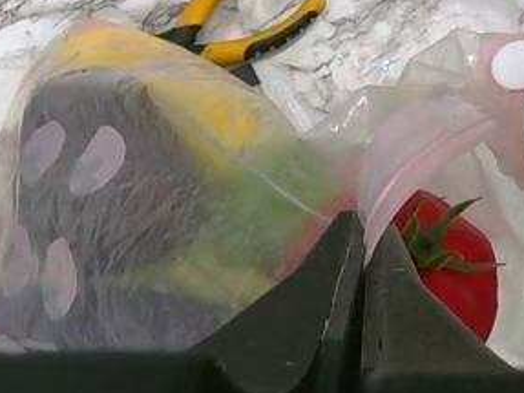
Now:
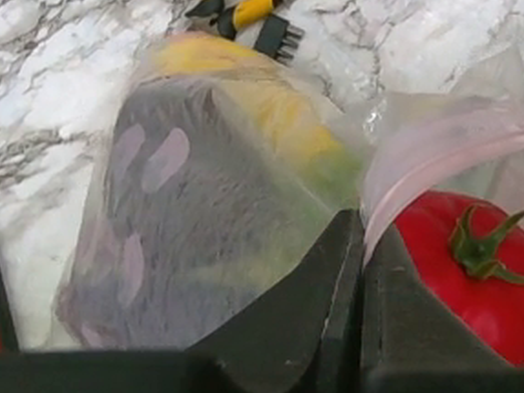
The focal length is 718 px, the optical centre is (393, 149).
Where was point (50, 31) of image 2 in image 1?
[2, 23]
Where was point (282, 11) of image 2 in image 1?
[254, 62]
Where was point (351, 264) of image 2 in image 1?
on the gripper
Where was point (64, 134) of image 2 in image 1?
out of view
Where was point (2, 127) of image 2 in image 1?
out of view
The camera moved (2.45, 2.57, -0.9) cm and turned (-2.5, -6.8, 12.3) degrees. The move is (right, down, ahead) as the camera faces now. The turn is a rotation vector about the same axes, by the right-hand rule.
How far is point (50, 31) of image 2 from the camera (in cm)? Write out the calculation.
In image 1: (2, 23)
Lens distortion: small
Without the rotation = (2, 23) rotated by (2.5, 6.8, -12.3) degrees = (84, 72)
Shift in y = 72 - 31 = 41 px
Pixels from centre = 72 - 149 = -77 px
Depth = (focal length · move down - pixels from centre · move ahead) / shift = (718 · 2.57 - (-77) · (-0.9)) / 41 = (1845.26 - 69.3) / 41 = 1775.96 / 41 = 43.3 cm
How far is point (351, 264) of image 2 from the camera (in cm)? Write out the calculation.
In image 1: it moves with the camera, so can't triangulate
Depth by eye ≈ 11.3 cm
